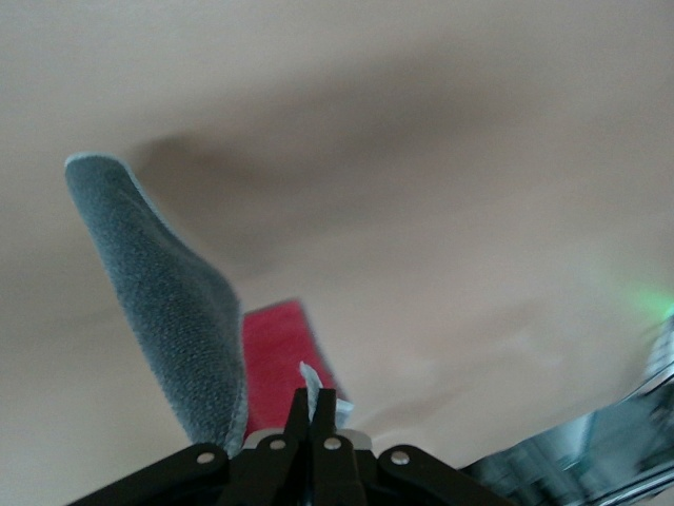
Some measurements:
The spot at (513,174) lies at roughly 52.6 cm from the camera.
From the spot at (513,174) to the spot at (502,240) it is 9.9 cm.
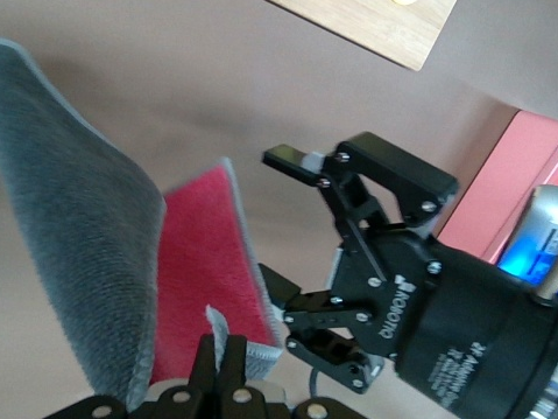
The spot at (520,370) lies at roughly 25.1 cm from the camera.
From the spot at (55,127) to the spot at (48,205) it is 5.6 cm.
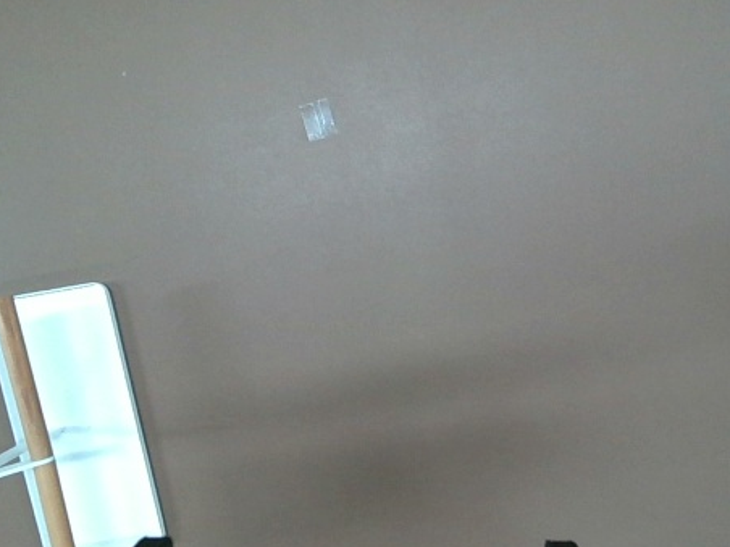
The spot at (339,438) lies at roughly 54.4 cm from the camera.
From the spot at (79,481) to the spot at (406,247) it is 35.3 cm.
